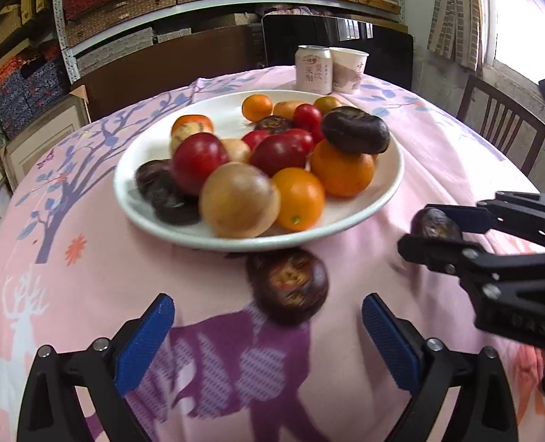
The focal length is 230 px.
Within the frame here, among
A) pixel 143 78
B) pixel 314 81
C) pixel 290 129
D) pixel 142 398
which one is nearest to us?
pixel 142 398

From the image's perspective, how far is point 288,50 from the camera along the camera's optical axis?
207.9 centimetres

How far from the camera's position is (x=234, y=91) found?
37.8 centimetres

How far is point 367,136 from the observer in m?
0.12

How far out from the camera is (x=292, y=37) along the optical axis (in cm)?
203.5

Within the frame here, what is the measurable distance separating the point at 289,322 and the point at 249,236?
4.9 centimetres

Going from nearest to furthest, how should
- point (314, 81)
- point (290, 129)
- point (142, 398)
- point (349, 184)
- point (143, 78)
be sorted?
point (142, 398), point (349, 184), point (290, 129), point (314, 81), point (143, 78)

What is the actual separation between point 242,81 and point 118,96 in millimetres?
780

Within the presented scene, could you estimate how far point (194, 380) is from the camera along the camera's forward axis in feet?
0.31

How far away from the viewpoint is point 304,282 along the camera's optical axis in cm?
11.2

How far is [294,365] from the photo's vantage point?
101 millimetres

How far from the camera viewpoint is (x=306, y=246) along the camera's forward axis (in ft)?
0.49

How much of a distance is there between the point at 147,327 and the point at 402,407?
0.13 metres

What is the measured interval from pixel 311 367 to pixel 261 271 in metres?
0.06

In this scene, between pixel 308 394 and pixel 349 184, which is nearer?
pixel 308 394

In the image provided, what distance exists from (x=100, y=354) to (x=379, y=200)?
15.2 cm

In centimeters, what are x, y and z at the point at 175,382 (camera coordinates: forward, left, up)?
(9.4, 5.2, -8.6)

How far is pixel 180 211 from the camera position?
14.1 centimetres

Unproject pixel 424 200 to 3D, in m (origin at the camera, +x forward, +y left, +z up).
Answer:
(0.174, -0.135, 0.020)

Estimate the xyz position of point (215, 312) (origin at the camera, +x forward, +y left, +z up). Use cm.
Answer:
(12.2, 3.2, -5.2)

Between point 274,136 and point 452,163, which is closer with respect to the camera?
point 274,136

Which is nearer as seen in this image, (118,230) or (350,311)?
(350,311)

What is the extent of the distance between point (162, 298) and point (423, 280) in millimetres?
157
